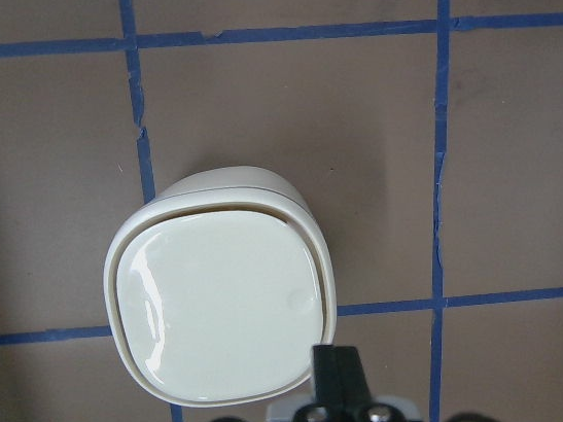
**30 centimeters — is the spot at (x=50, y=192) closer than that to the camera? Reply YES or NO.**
NO

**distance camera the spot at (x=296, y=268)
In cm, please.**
roughly 27.2 centimeters

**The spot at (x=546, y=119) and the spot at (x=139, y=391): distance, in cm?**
roughly 42.6 centimeters

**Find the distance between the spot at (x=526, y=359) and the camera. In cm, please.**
roughly 44.3 centimeters

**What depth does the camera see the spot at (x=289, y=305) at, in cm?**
roughly 27.9 centimeters

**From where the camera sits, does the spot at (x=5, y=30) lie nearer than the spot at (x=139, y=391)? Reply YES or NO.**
YES

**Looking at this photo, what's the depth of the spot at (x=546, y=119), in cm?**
roughly 38.5 centimeters

